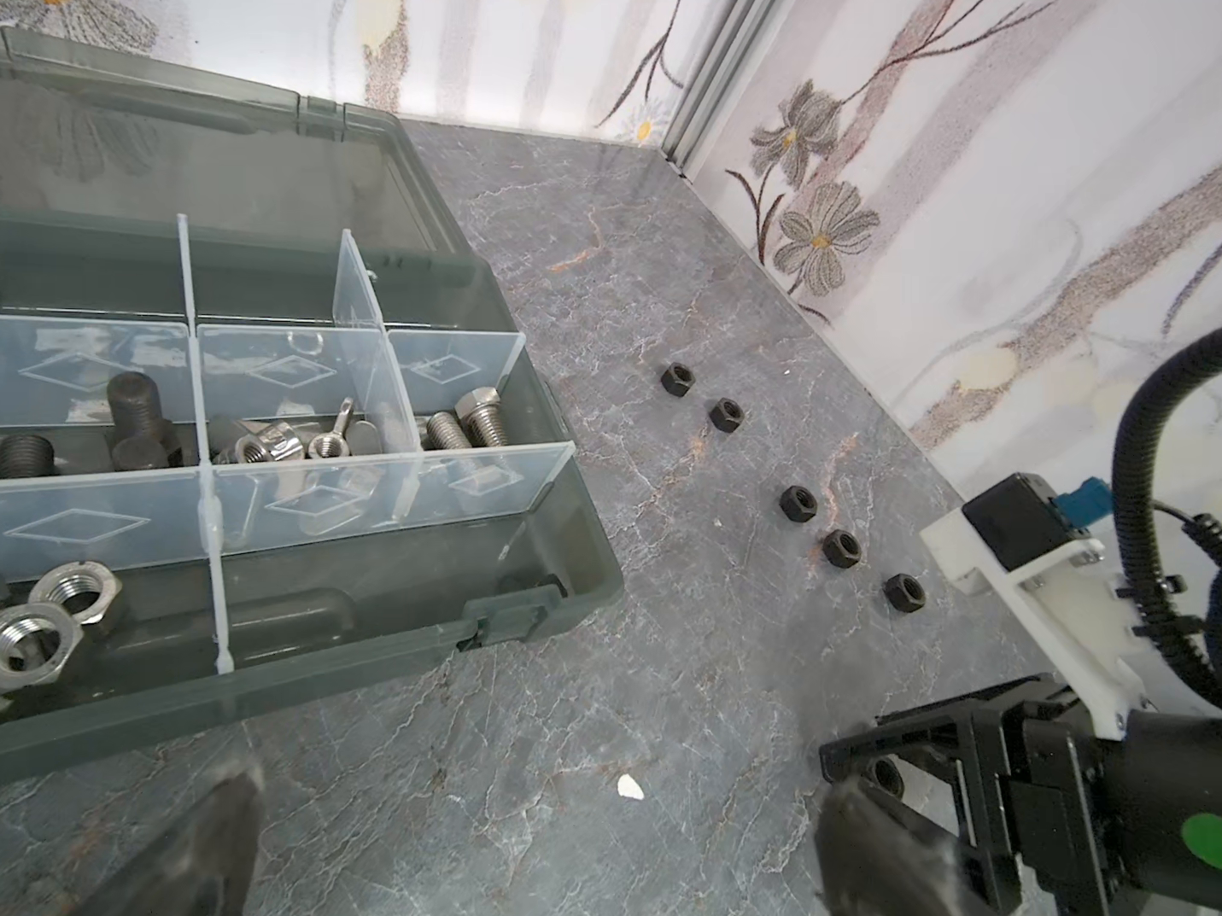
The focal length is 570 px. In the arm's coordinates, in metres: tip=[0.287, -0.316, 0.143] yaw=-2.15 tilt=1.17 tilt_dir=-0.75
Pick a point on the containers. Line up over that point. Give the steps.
Containers: at (498, 612)
Where the gripper would land: (380, 892)
Gap right in the image ~ 0.022 m
Gap up in the image ~ 0.076 m
Image right, in the arm's axes = (cos(yaw), sin(yaw)) = (cos(-2.15), sin(-2.15)) = (-0.547, -0.837)
Image up, in the arm's axes = (-sin(yaw), cos(yaw)) = (0.837, -0.547)
Move = gap right * image right + gap up * image up = 0.022 * (-0.547, -0.837) + 0.076 * (0.837, -0.547) = (0.052, -0.060) m
Goal = tip + move = (0.287, -0.316) + (0.052, -0.060) = (0.339, -0.376) m
Distance to move = sqrt(0.052**2 + (-0.060)**2) = 0.079 m
Lined up to begin with (within 0.02 m)? 0.079 >= 0.02, so no
